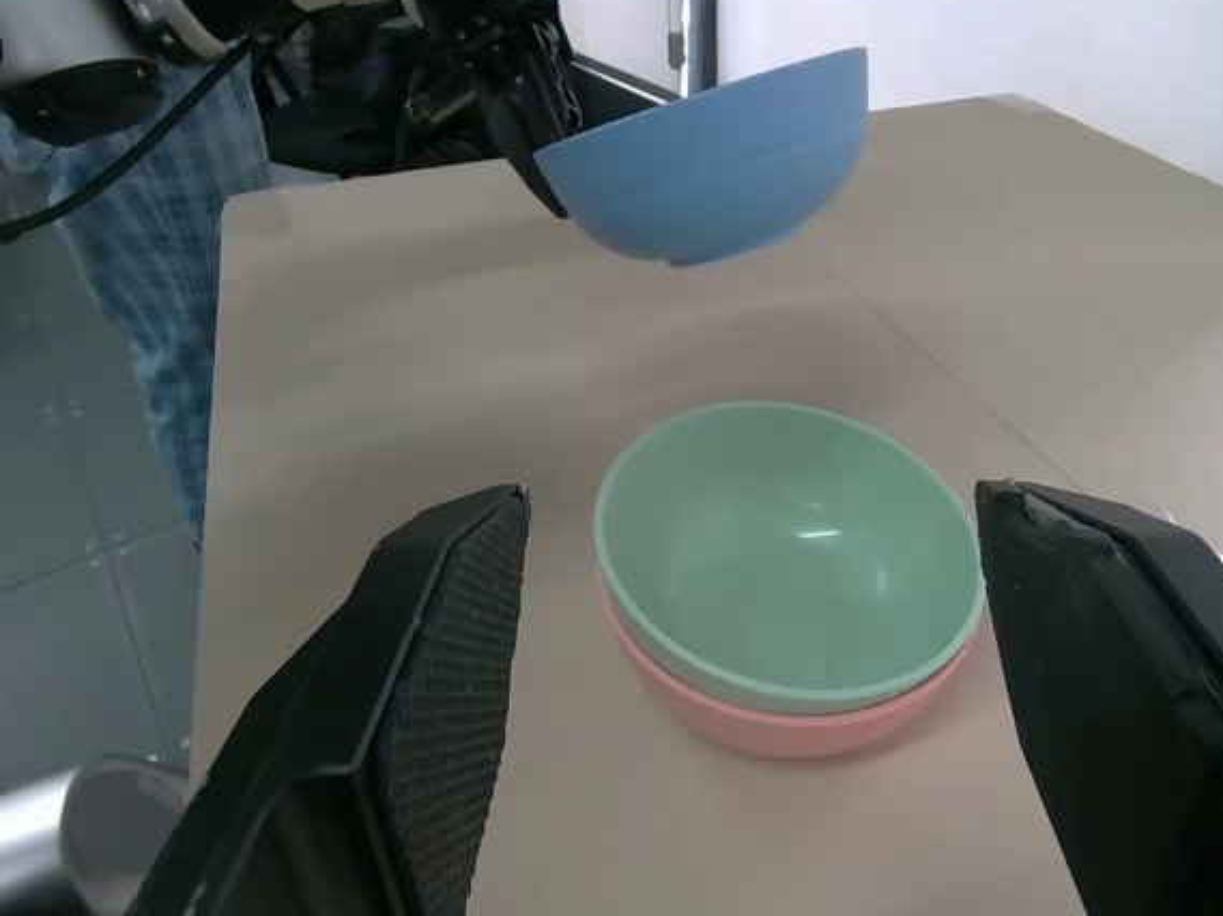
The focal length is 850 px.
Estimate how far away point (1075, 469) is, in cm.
41.7
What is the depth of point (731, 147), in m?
0.278
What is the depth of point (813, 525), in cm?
36.1
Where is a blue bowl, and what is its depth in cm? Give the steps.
Pixel: (714, 175)
Edges: (577, 221), (867, 124)
Size in the image = sqrt((867 - 577)^2 + (221 - 124)^2) = 306 px
True size ≈ 11.0 cm
Depth = focal length * true size / size in the image = 850 * 11.0 / 306 = 30.6 cm
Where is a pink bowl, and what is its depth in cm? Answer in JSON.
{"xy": [761, 734], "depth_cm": 26.4}
